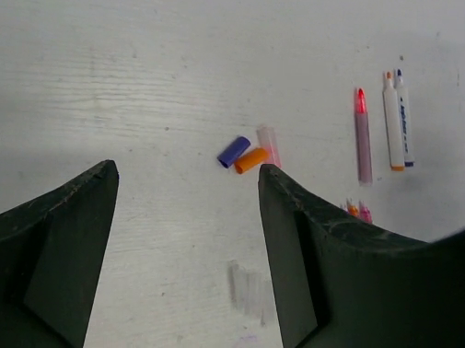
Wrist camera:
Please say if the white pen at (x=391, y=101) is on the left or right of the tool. I'm going with right.
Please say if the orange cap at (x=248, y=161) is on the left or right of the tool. I'm going with right.
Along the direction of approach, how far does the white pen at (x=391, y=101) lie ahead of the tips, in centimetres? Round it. 20 cm.
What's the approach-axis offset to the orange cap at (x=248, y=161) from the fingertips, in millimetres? 101 mm.
